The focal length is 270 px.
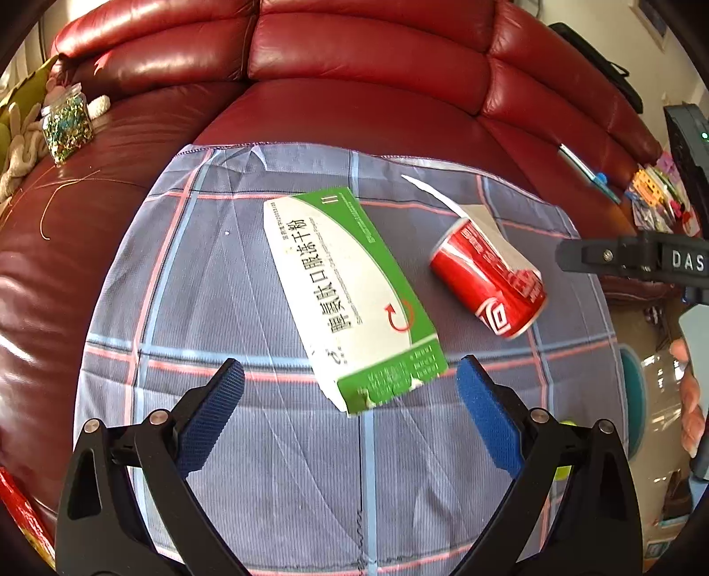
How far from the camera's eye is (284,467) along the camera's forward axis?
0.140 meters

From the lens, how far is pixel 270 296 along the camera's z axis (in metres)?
0.195

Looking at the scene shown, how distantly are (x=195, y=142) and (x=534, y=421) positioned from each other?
51.4 cm

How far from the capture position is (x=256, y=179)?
25.0cm

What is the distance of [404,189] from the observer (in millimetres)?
275

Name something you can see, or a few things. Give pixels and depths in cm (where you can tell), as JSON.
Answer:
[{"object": "green-and-white carton", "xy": [349, 293], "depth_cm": 17.0}, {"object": "glitter jar", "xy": [66, 122]}, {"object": "red soda can", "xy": [488, 284], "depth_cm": 18.0}, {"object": "paper napkin", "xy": [483, 222]}, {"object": "teal bin", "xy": [632, 399]}, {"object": "checked cloth", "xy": [221, 310], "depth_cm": 18.2}]

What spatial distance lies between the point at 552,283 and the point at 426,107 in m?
0.539

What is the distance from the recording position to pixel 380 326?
0.531ft

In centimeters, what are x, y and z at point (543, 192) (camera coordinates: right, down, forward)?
(44.3, -21.7, 48.7)

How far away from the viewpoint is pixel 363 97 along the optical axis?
1.699 ft

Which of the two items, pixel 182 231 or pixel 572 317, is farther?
pixel 572 317

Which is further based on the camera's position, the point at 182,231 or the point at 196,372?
the point at 182,231

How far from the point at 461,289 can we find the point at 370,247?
7.7 centimetres

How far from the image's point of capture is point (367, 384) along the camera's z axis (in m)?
0.146

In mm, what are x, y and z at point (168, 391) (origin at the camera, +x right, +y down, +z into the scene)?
(-125, 72, 146)

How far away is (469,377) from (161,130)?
57.3 cm

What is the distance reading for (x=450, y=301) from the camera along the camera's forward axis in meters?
0.218

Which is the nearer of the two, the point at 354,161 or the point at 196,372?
the point at 196,372
